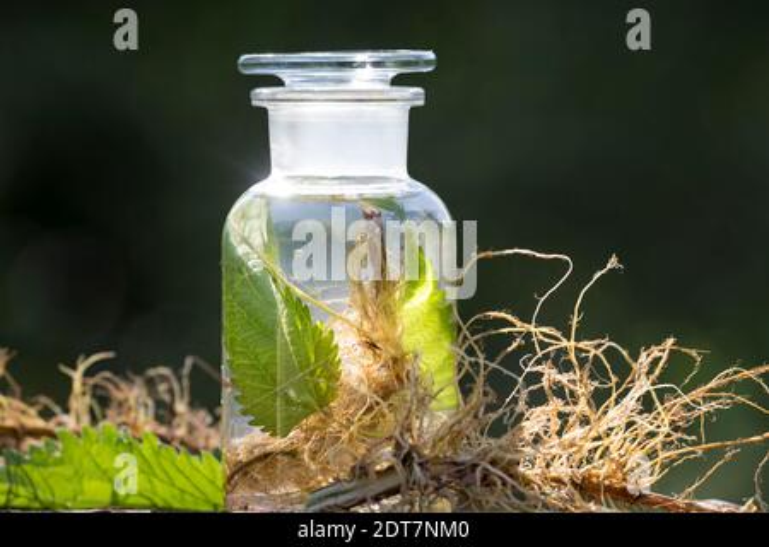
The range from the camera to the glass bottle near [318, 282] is 54.3 centimetres.
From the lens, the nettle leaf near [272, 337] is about 53.6 centimetres away.
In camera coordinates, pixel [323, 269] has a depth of 54.4 centimetres.
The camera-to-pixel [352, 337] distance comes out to 53.4 centimetres.
